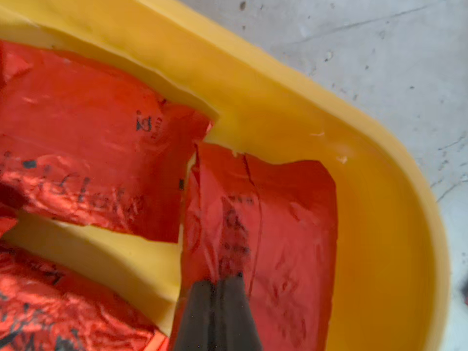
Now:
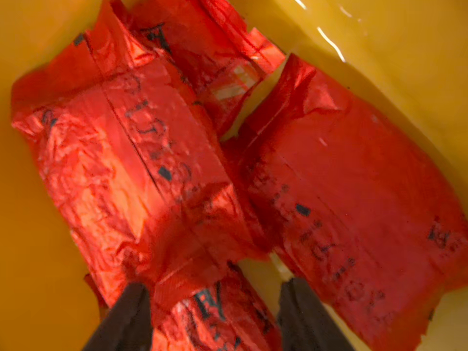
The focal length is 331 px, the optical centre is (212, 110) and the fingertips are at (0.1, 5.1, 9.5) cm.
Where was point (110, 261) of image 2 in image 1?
out of view
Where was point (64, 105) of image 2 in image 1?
out of view
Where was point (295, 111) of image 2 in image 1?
out of view
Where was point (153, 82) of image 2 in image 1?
out of view
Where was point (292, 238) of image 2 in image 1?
[34, 191]
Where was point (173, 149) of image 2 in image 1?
out of view
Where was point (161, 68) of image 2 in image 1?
out of view
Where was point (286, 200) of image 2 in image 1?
[13, 164]
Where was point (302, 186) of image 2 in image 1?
[23, 145]
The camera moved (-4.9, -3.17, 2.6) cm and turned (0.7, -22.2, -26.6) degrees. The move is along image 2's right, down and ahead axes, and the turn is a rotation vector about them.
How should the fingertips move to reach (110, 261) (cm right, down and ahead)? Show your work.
Match in image 1: out of view, so can't triangulate
Estimated depth ≈ 10.4 cm
Right of the camera ≈ -3.2 cm
Down from the camera ≈ 4.4 cm
From the fingertips = (right, down, depth) - fingertips = (-3.2, 4.4, 10.4) - (0.1, 5.1, 9.5) = (-3.3, -0.7, 0.9) cm
Would the fingertips close on that exact spot? maybe
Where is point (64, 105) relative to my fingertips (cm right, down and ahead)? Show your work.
Match in image 1: out of view, so can't triangulate
Estimated depth ≈ 10.7 cm
Right of the camera = (x - centre x) × depth / focal length = (64 - 212) × 10.7 / 331 = -4.8 cm
Down from the camera = (y - centre y) × depth / focal length = (105 - 110) × 10.7 / 331 = -0.2 cm
From the fingertips = (right, down, depth) - fingertips = (-4.8, -0.2, 10.7) - (0.1, 5.1, 9.5) = (-4.9, -5.3, 1.2) cm
Would the fingertips close on that exact spot? no
